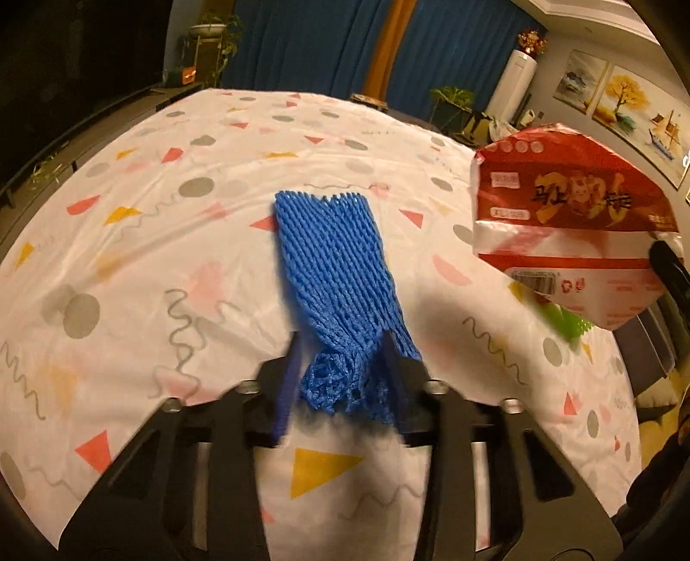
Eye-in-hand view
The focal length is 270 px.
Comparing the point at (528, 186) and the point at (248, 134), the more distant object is the point at (248, 134).
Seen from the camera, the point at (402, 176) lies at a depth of 11.3 in.
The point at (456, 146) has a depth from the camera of 19.0 in.
